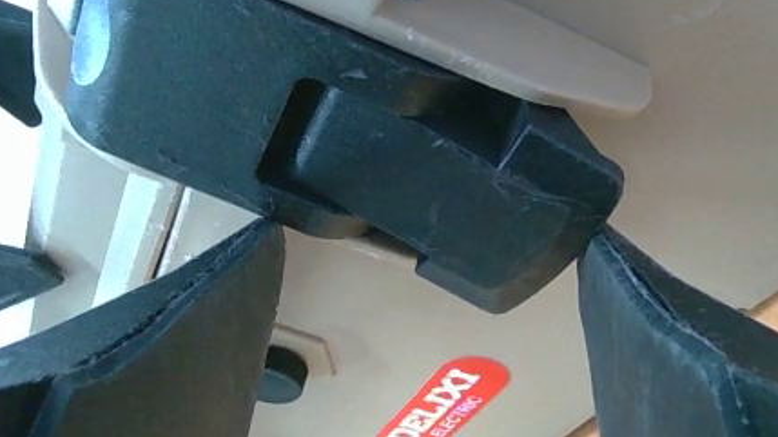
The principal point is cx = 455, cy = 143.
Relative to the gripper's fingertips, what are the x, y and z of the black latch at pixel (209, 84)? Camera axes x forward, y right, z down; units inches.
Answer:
(-1.3, -1.4, -1.2)
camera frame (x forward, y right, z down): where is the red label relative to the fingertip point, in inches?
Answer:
(3.3, 0.4, 2.4)
